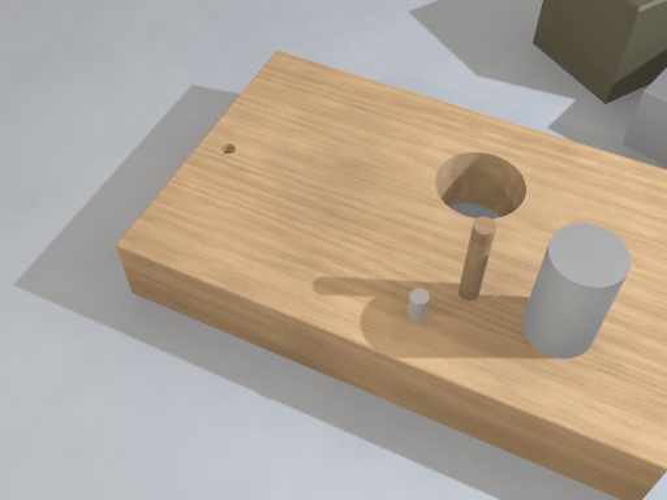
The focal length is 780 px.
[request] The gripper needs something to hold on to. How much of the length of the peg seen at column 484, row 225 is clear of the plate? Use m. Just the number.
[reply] 0.04
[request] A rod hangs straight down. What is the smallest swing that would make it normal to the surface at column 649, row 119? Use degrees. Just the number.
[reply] 90
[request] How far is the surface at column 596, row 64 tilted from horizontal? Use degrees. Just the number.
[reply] 90
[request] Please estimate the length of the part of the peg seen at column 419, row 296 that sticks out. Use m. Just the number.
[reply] 0.01
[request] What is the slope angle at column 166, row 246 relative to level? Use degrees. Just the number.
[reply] 0
